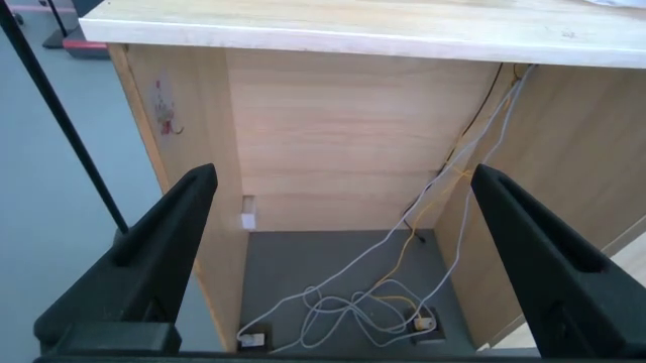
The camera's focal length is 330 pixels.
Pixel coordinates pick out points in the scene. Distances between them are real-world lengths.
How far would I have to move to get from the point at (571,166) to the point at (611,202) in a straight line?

My estimate is 104 mm.

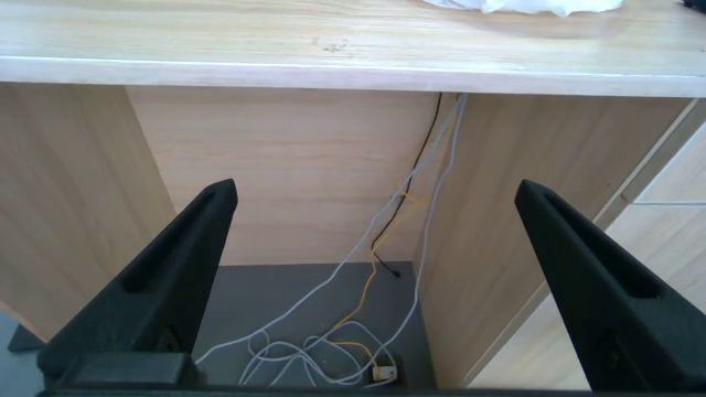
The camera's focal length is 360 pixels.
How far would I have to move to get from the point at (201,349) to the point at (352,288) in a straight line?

My estimate is 466 mm.

